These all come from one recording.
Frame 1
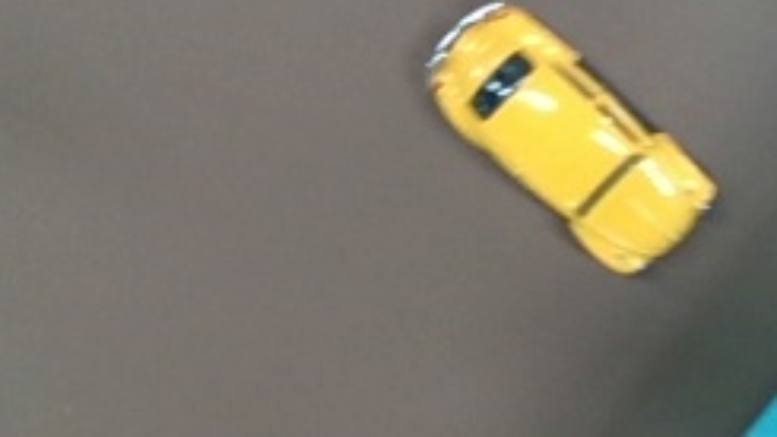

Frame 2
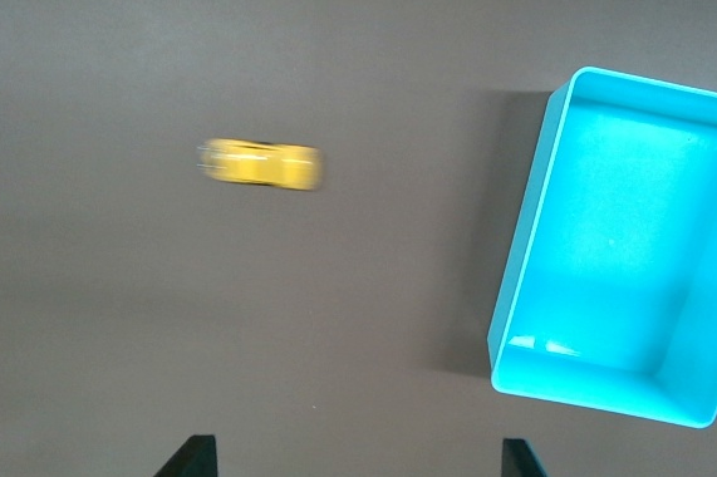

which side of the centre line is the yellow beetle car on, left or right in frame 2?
left
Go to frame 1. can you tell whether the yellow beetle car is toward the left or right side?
right
